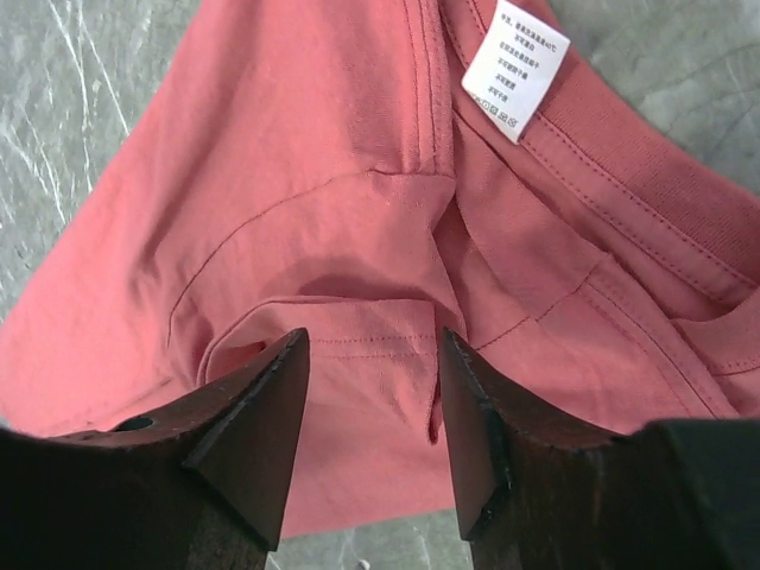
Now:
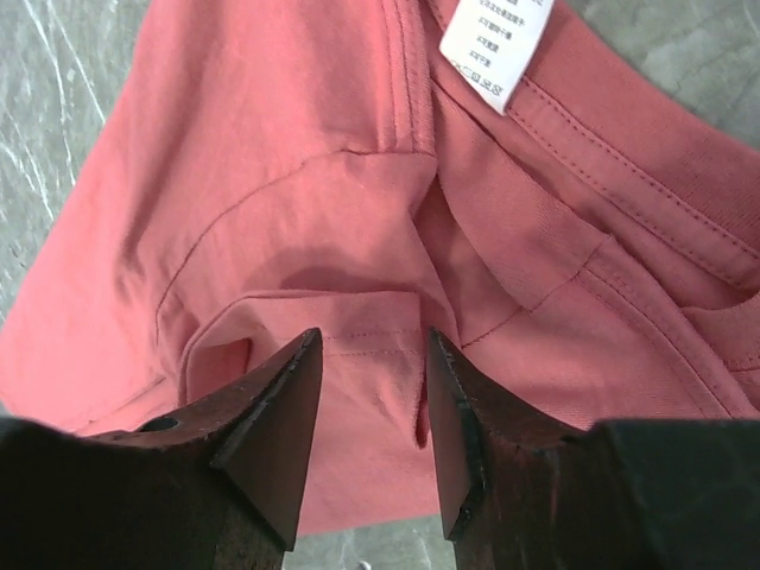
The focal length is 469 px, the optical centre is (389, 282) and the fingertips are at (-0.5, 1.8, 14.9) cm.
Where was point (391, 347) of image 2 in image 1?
[408, 350]
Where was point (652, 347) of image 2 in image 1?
[645, 354]
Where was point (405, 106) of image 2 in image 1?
[429, 132]
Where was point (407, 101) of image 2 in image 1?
[431, 128]
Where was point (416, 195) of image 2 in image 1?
[436, 212]
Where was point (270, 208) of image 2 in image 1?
[292, 219]
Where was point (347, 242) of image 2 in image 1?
[368, 253]
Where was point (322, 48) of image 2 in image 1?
[355, 77]
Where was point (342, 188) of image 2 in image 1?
[367, 204]
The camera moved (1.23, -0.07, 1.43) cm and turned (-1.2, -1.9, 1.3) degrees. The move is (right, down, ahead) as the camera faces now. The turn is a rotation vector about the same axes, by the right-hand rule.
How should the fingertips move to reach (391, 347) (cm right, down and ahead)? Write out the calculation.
In image 1: (408, 350)
Lens distortion: small
Without the rotation = (408, 350) rotated by (1.2, 1.9, -1.3) degrees = (425, 339)
Parallax in x = 425 - 391 = 34 px
Pixels from centre = 425 - 389 = 36 px
Depth = (focal length * move right - pixels from centre * move ahead) / parallax = (469 * 1.23 - 36 * 1.43) / 34 = (576.87 - 51.48) / 34 = 525.39 / 34 = 15.5 cm
Right of the camera = (x - centre x) * depth / focal length = (391 - 389) * 15.5 / 469 = 0.1 cm
Down from the camera = (y - centre y) * depth / focal length = (347 - 282) * 15.5 / 469 = 2.1 cm
Offset = (right, down, depth) - fingertips = (0.1, 2.1, 15.5) - (-0.5, 1.8, 14.9) = (0.6, 0.3, 0.6) cm
Would closing now pinch that exact spot? yes
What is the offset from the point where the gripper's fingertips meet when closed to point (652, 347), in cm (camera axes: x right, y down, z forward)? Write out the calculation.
In image 1: (645, 354)
Lens distortion: small
Without the rotation = (645, 354) rotated by (1.2, 1.9, -1.3) degrees = (666, 339)
Parallax in x = 666 - 652 = 14 px
Pixels from centre = 666 - 389 = 277 px
Depth = (focal length * move right - pixels from centre * move ahead) / parallax = (469 * 1.23 - 277 * 1.43) / 14 = (576.87 - 396.11) / 14 = 180.76 / 14 = 12.9 cm
Right of the camera = (x - centre x) * depth / focal length = (652 - 389) * 12.9 / 469 = 7.2 cm
Down from the camera = (y - centre y) * depth / focal length = (347 - 282) * 12.9 / 469 = 1.8 cm
Offset = (right, down, depth) - fingertips = (7.2, 1.8, 12.9) - (-0.5, 1.8, 14.9) = (7.7, 0.0, -2.0) cm
Would closing now pinch that exact spot? no
